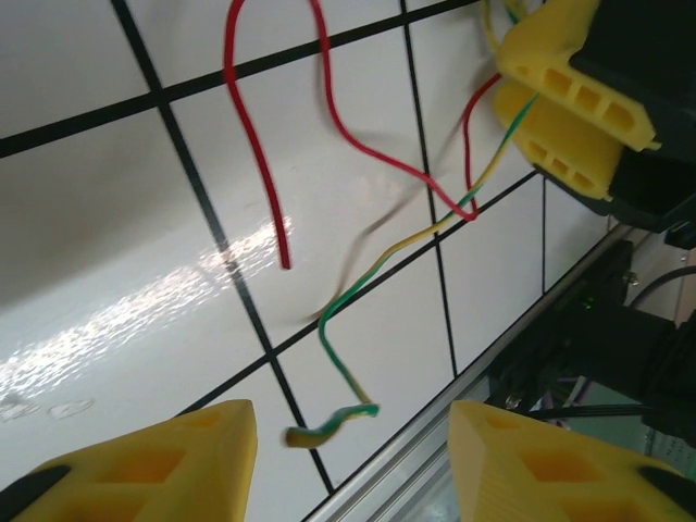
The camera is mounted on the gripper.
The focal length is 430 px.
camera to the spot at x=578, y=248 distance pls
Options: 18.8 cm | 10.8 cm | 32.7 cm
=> 32.7 cm
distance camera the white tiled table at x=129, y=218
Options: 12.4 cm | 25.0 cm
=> 12.4 cm
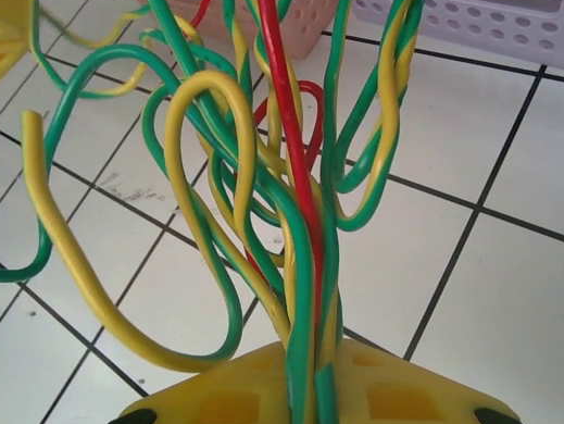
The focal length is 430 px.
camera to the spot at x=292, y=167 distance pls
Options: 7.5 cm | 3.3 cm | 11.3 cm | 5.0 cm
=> 7.5 cm
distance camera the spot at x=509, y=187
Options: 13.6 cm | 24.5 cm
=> 24.5 cm
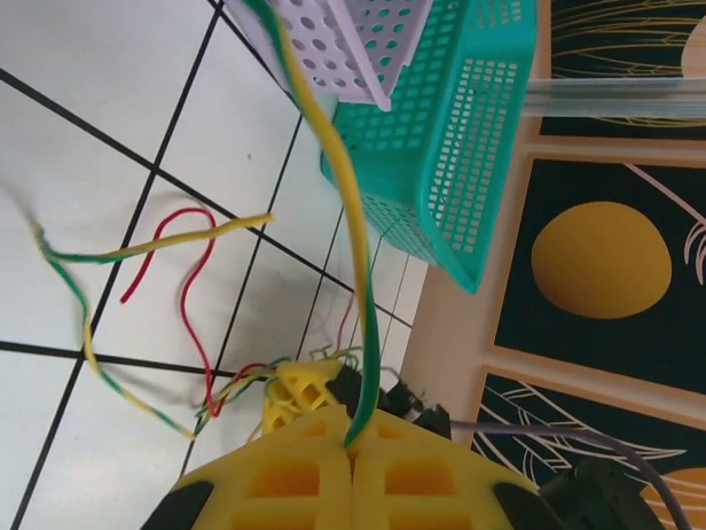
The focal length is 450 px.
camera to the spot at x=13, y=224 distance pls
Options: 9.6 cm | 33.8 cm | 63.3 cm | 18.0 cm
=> 18.0 cm
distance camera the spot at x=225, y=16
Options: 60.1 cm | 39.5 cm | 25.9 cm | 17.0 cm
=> 25.9 cm
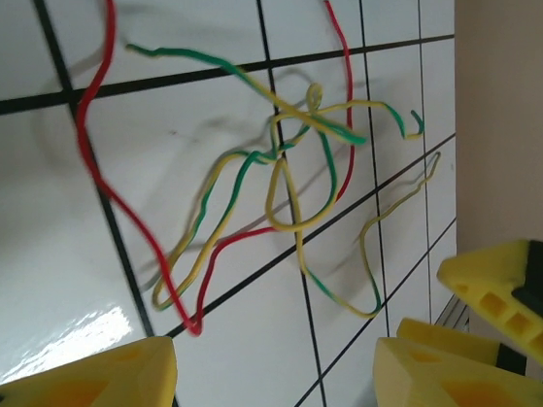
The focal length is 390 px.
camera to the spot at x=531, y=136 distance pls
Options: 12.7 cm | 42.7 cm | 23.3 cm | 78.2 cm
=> 42.7 cm
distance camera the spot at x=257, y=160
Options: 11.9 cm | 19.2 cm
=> 19.2 cm
